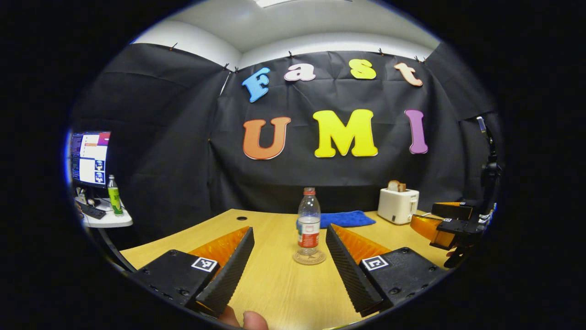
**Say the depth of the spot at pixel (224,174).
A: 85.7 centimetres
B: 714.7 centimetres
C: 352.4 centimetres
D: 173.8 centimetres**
A

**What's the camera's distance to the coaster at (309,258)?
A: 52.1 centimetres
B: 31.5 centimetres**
B

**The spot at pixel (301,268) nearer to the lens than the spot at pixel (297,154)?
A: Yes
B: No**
A

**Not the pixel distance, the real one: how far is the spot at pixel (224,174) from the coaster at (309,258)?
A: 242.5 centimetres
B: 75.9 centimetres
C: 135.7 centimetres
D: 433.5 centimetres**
B

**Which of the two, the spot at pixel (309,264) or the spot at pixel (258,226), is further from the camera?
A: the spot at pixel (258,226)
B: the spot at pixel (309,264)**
A

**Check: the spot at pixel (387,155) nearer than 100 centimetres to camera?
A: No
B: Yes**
B

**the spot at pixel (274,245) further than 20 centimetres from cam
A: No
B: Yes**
B

